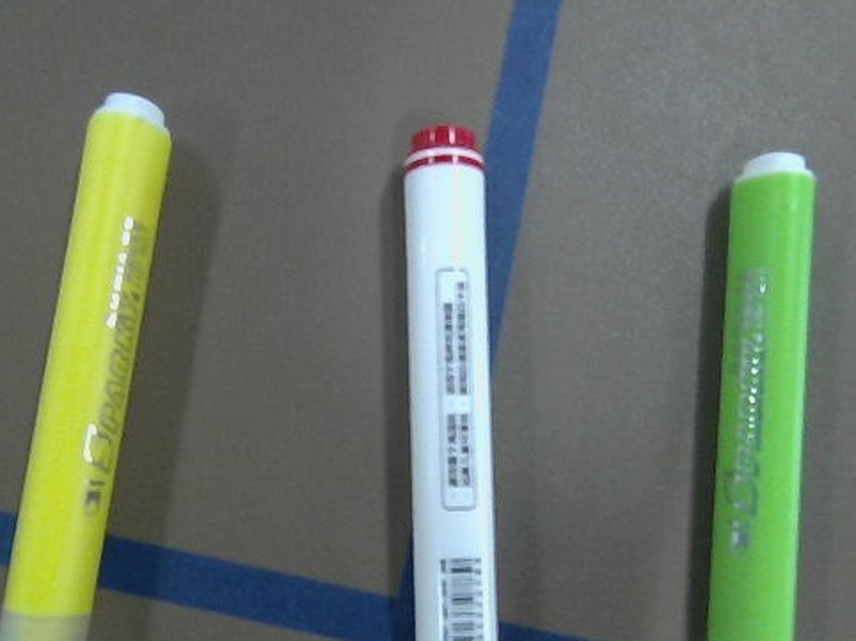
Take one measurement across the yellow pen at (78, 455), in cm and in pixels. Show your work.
True size: about 1.5 cm
Endpoints: (31, 448), (117, 462)
Apparent size = sqrt((117 - 31)^2 + (462 - 448)^2) = 87 px
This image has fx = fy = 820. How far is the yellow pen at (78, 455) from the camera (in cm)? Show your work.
Depth = focal length * true size / apparent size = 820 * 1.5 / 87 = 14.1 cm
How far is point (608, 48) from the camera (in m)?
0.17
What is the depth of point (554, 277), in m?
0.17
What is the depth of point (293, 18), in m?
0.17
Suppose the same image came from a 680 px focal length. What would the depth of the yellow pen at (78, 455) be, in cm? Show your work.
Depth = focal length * true size / apparent size = 680 * 1.5 / 87 = 11.7 cm
